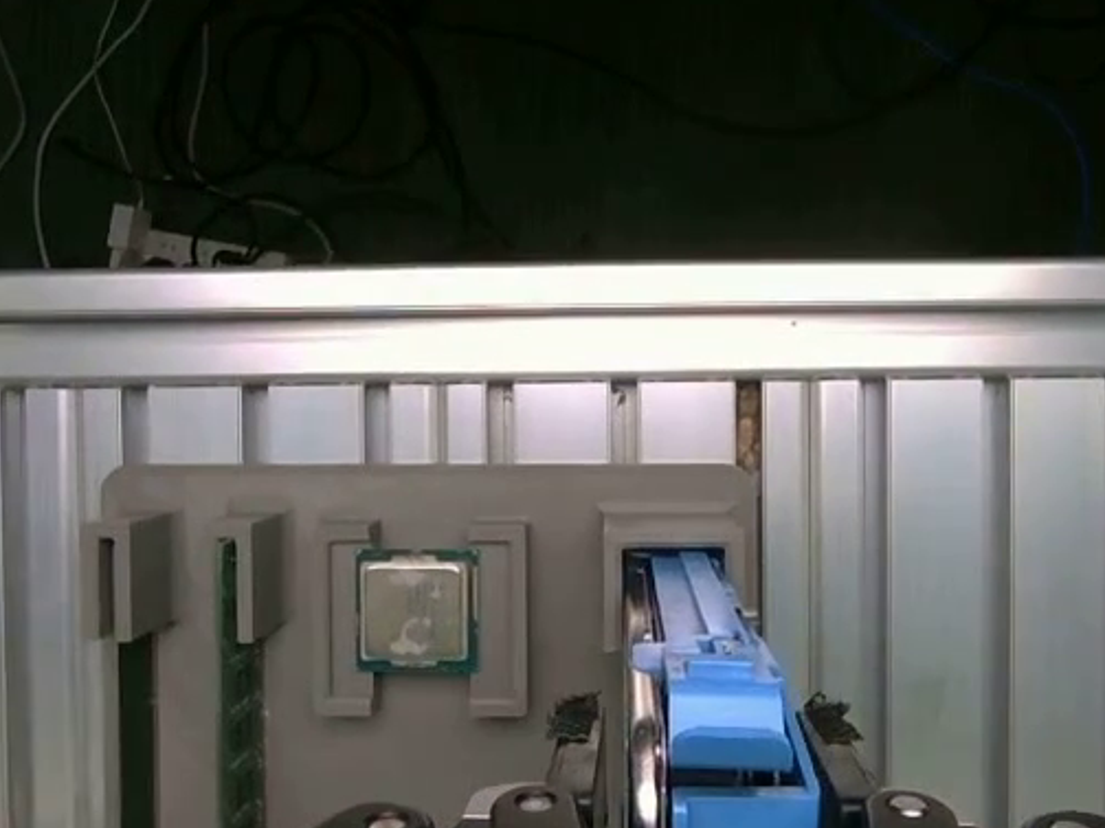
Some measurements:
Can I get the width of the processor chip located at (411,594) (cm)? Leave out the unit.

3.4

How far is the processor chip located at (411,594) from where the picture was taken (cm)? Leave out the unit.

25.7

